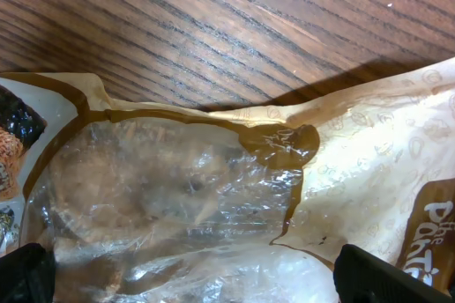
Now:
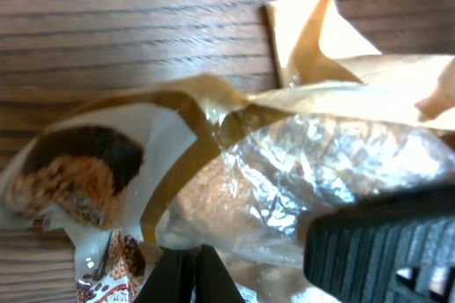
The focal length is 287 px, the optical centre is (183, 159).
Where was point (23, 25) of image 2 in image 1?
out of view
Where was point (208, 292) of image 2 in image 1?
on the gripper
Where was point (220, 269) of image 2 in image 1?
on the gripper
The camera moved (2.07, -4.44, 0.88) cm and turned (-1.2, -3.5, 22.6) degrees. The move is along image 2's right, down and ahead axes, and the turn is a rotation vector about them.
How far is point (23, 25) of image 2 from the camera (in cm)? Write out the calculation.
Same point in image 1: out of view, so can't triangulate
Estimated depth ≈ 8.6 cm
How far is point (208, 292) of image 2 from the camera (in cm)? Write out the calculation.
Same point in image 1: it moves with the camera, so can't triangulate
Estimated depth ≈ 6.4 cm
